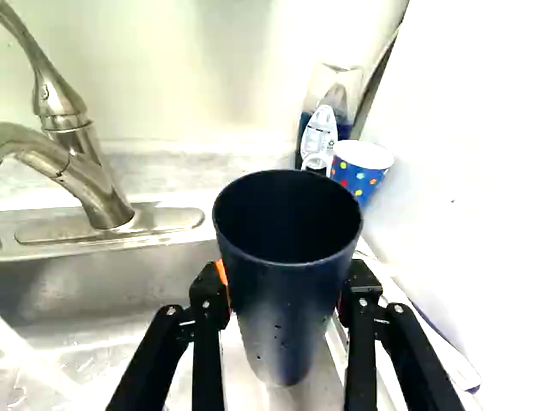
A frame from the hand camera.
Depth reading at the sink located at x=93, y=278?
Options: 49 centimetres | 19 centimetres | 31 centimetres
31 centimetres
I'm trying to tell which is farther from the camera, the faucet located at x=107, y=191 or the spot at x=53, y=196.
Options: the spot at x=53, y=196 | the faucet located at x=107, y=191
the spot at x=53, y=196
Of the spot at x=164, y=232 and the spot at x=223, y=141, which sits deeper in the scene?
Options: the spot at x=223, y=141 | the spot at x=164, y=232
the spot at x=223, y=141
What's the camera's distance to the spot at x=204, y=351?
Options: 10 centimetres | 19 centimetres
10 centimetres
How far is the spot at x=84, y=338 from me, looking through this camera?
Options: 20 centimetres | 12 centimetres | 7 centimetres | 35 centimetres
35 centimetres
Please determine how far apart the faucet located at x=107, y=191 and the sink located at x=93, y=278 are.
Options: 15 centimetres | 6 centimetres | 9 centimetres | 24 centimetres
15 centimetres
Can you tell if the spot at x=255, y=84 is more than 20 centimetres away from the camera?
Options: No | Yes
Yes
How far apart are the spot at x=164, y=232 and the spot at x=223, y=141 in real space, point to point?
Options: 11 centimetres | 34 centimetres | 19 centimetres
19 centimetres
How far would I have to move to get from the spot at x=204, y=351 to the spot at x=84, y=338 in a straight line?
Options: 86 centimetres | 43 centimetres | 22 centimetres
43 centimetres
